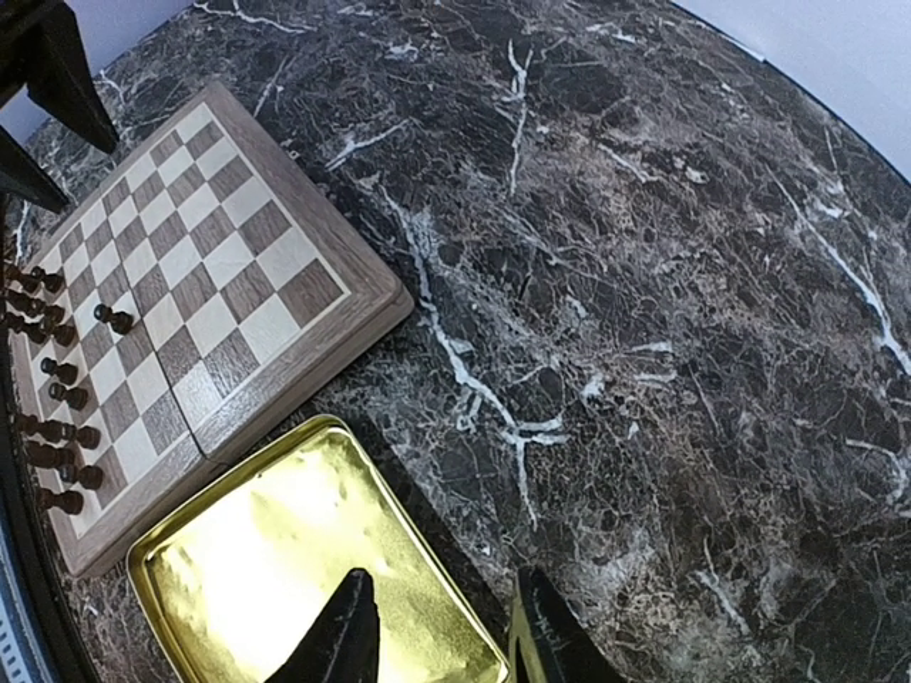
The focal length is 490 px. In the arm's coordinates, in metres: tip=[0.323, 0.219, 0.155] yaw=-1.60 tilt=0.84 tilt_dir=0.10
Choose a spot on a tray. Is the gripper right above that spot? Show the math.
Tray: at (235, 575)
Where the gripper would land: (485, 555)
Gap right in the picture: about -0.139 m
Gap up in the picture: about -0.020 m
Picture right, in the arm's axes = (cos(yaw), sin(yaw)) = (cos(-1.60), sin(-1.60)) = (-0.029, -1.000)
Picture up, in the arm's axes = (-sin(yaw), cos(yaw)) = (1.000, -0.029)
Move = gap right * picture right + gap up * picture up = -0.139 * (-0.029, -1.000) + (-0.020) * (1.000, -0.029) = (-0.016, 0.140) m
Target = tip + move = (0.323, 0.219) + (-0.016, 0.140) = (0.307, 0.359) m
Length of the move = sqrt((-0.016)^2 + 0.140^2) = 0.141 m
Lined up (within 0.02 m)? 0.141 >= 0.02, so no
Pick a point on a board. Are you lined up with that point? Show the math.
Board: at (251, 290)
Where the gripper would land: (485, 555)
Gap right in the picture: about -0.129 m
Gap up in the picture: about 0.140 m
Picture right, in the arm's axes = (cos(yaw), sin(yaw)) = (cos(-1.60), sin(-1.60)) = (-0.029, -1.000)
Picture up, in the arm's axes = (-sin(yaw), cos(yaw)) = (1.000, -0.029)
Move = gap right * picture right + gap up * picture up = -0.129 * (-0.029, -1.000) + 0.140 * (1.000, -0.029) = (0.144, 0.125) m
Target = tip + move = (0.323, 0.219) + (0.144, 0.125) = (0.467, 0.344) m
Length of the move = sqrt(0.144^2 + 0.125^2) = 0.191 m
Lined up (within 0.02 m)? 0.191 >= 0.02, so no
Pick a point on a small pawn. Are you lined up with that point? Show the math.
Small pawn: at (67, 501)
Where the gripper would land: (485, 555)
Gap right in the picture: about -0.256 m
Gap up in the picture: about 0.008 m
Picture right, in the arm's axes = (cos(yaw), sin(yaw)) = (cos(-1.60), sin(-1.60)) = (-0.029, -1.000)
Picture up, in the arm's axes = (-sin(yaw), cos(yaw)) = (1.000, -0.029)
Move = gap right * picture right + gap up * picture up = -0.256 * (-0.029, -1.000) + 0.008 * (1.000, -0.029) = (0.015, 0.256) m
Target = tip + move = (0.323, 0.219) + (0.015, 0.256) = (0.338, 0.475) m
Length of the move = sqrt(0.015^2 + 0.256^2) = 0.256 m
Lined up (within 0.02 m)? 0.256 >= 0.02, so no
